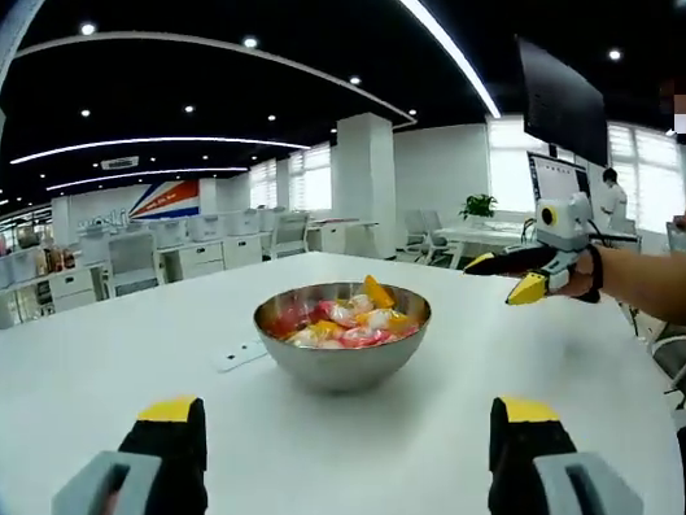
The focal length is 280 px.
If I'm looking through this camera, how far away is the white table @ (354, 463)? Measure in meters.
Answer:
0.182 m.
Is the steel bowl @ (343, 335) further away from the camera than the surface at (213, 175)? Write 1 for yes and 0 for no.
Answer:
0
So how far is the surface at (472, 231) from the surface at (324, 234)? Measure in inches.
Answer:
62.0 in.
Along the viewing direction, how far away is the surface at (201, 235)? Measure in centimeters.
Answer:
211.8 cm.
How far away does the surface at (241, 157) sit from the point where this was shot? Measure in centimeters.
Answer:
617.1 cm.
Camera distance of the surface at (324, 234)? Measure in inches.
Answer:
119.9 in.
